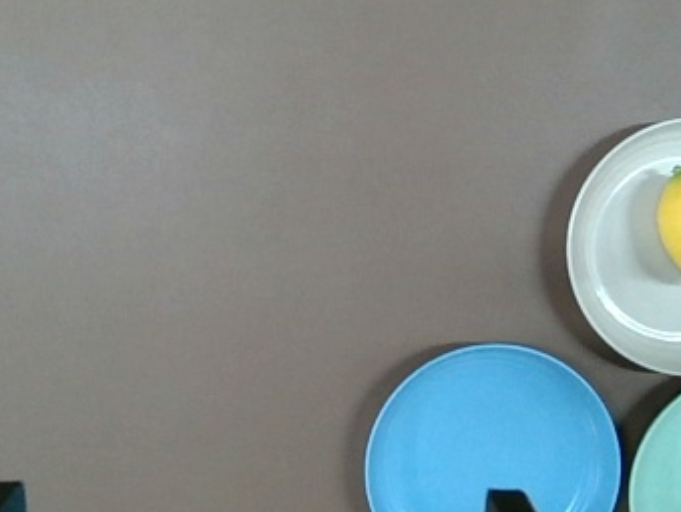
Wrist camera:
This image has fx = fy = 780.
the cream plate seen at <623, 286> depth value ... 0.618 m
range to the mint plate seen at <679, 458> ... 0.620 m
camera range to the point at <135, 328> ... 0.616 m
the point at <223, 193> z-depth ... 0.610 m
lens-to-point at <197, 258> distance ... 0.613 m
depth of the point at <121, 320> ... 0.615 m
